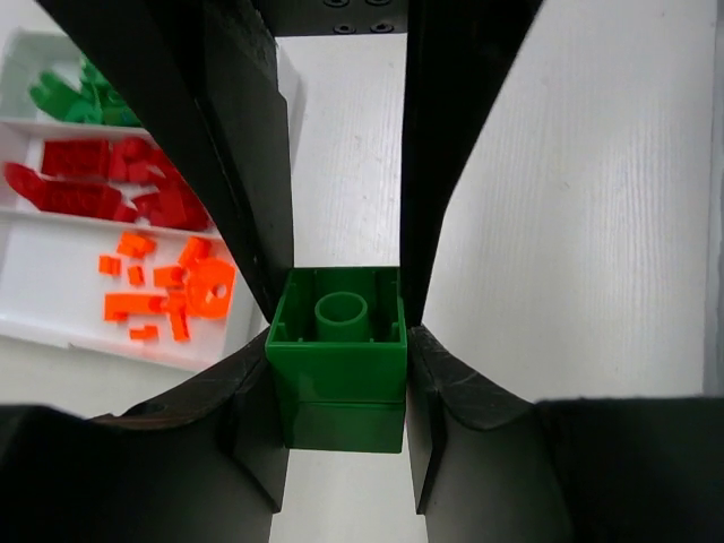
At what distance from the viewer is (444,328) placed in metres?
0.331

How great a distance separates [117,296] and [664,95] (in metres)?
0.457

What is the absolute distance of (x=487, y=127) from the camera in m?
0.345

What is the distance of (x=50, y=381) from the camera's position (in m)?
0.395

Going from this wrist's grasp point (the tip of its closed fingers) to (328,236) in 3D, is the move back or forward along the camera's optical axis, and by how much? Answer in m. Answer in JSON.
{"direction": "forward", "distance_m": 0.210}

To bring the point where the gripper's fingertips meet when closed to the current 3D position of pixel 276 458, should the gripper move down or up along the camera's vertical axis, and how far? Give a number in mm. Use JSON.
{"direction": "down", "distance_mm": 30}

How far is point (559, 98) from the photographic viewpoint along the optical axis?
336 millimetres

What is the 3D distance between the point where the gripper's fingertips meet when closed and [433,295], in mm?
195

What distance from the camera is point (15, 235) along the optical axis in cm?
41.5

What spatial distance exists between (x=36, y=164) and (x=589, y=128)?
0.491m

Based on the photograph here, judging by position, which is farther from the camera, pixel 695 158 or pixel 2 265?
pixel 2 265

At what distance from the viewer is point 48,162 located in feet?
1.292

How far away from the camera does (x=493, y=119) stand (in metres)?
0.345

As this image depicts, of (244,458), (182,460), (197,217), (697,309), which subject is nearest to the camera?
(182,460)

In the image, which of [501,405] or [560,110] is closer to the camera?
[501,405]

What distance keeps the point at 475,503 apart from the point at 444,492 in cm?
1.0

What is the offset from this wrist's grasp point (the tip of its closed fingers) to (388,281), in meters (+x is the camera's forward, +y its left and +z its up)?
(-0.019, -0.013, 0.015)

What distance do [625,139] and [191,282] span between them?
13.75 inches

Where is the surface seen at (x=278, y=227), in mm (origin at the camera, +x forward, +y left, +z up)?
(117, 23, 13)

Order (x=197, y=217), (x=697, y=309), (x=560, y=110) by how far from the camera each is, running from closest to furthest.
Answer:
(x=697, y=309) → (x=560, y=110) → (x=197, y=217)

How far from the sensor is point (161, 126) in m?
0.080

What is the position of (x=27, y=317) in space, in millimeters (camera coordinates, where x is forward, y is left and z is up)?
(403, 310, -36)

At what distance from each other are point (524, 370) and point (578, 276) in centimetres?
7.8

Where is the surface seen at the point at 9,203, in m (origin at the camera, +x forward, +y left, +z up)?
(0.410, 0.333, 0.070)

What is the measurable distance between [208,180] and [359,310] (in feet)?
0.173

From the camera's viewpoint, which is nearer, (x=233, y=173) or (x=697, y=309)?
(x=233, y=173)

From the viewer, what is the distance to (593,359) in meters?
0.307
